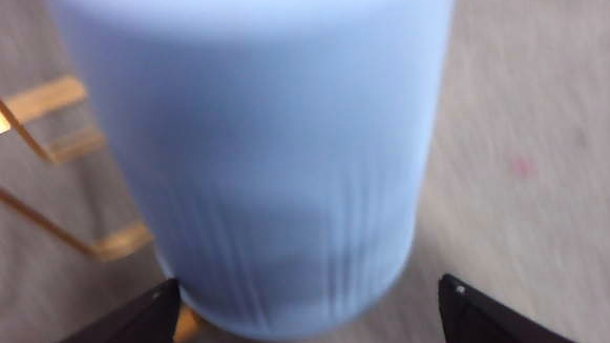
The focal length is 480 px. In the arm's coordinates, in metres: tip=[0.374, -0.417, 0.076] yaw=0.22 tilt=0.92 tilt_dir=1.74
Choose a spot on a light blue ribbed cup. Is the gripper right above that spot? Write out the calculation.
Light blue ribbed cup: at (261, 77)
Going straight down, the gripper lands at: (309, 292)
Offset right in the picture ≈ -0.013 m
Offset up in the picture ≈ 0.005 m
Picture right, in the arm's axes = (cos(yaw), sin(yaw)) = (cos(0.22), sin(0.22)) = (0.976, 0.218)
Picture up, in the arm's axes = (-sin(yaw), cos(yaw)) = (-0.218, 0.976)
Move = offset right × picture right + offset up × picture up = -0.013 × (0.976, 0.218) + 0.005 × (-0.218, 0.976) = (-0.014, 0.002) m
Target = tip + move = (0.374, -0.417) + (-0.014, 0.002) = (0.360, -0.415) m
Length of the move = √((-0.014)² + 0.002²) = 0.014 m
Lined up (within 0.02 m)? 0.014 < 0.02, so yes
